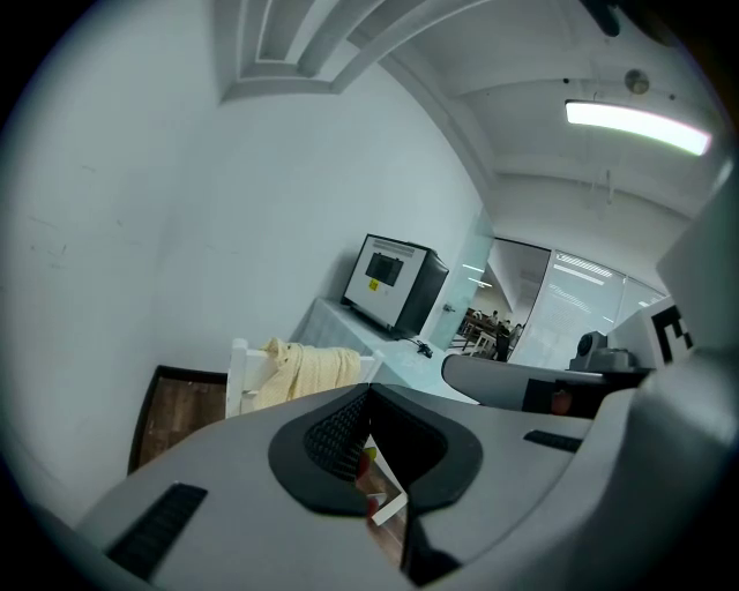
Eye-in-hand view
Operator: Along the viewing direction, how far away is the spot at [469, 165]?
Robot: about 164.2 cm
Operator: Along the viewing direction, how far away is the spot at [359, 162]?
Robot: about 94.4 cm
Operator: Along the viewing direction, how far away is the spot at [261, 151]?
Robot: about 64.2 cm
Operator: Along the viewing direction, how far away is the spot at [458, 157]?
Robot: about 144.5 cm
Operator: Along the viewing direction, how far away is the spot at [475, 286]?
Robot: about 250.8 cm
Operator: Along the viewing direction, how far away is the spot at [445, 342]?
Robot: about 249.0 cm
